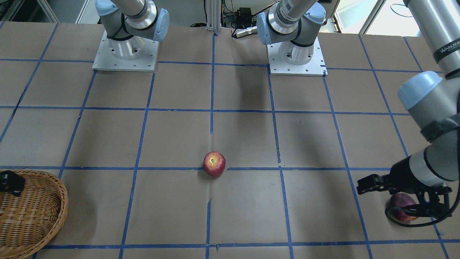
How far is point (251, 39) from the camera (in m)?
1.169
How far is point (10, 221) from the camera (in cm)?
72.0
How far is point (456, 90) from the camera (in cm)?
44.2
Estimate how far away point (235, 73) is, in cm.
107.2
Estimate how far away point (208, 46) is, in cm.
114.2
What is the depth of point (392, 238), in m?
0.769
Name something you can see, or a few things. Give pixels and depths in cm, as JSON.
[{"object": "black power adapter", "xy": [243, 16], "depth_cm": 222.0}, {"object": "silver cylindrical connector", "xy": [251, 30], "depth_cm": 117.4}]
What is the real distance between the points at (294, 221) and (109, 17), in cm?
94.9
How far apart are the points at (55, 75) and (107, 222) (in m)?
0.670
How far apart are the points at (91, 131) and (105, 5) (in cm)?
44.6
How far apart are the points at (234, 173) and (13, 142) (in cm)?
77.2
